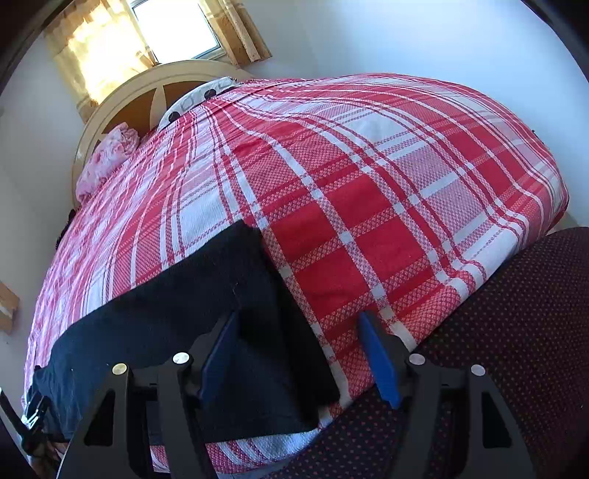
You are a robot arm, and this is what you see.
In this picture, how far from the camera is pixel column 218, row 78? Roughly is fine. 126 cm.
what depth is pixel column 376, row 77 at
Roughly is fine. 33 cm.
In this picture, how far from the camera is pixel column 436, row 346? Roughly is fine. 9 cm.
